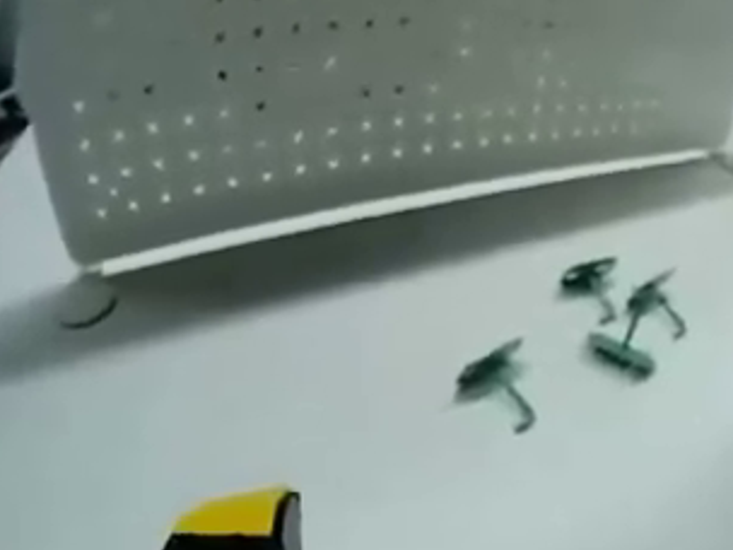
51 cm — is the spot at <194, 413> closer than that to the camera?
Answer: Yep.
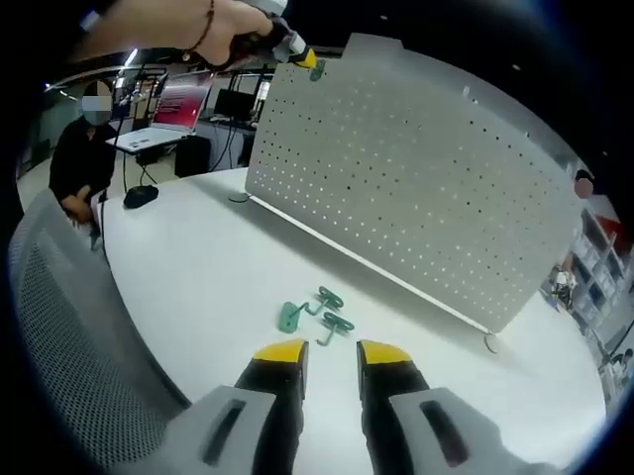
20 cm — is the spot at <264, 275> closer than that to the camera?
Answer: Nope.
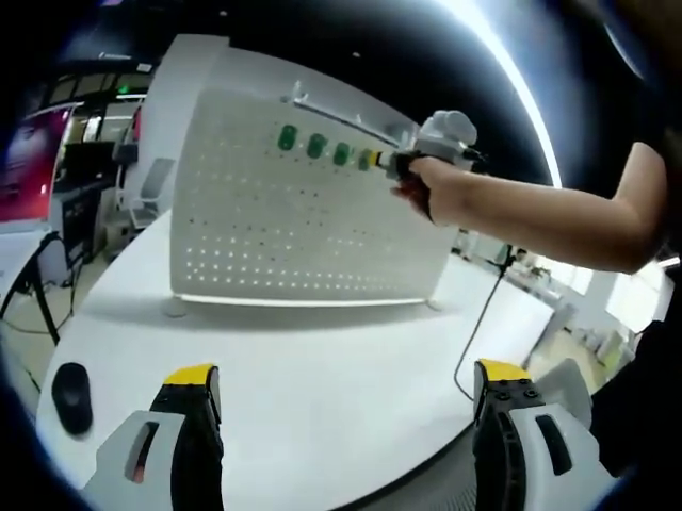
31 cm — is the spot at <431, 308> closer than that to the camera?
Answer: Nope.
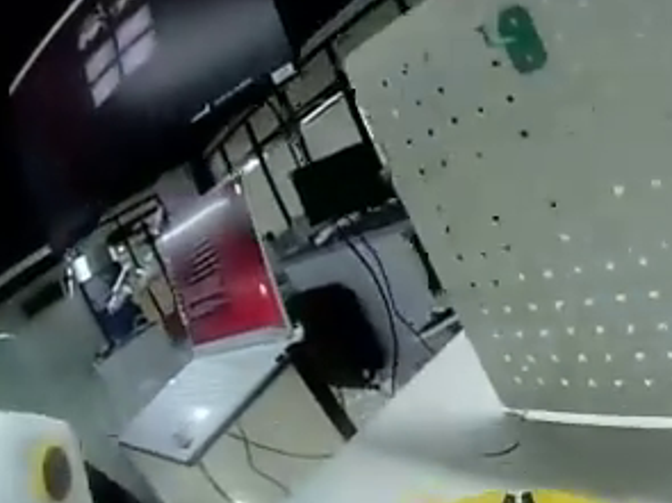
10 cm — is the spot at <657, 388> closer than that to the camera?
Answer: Nope.
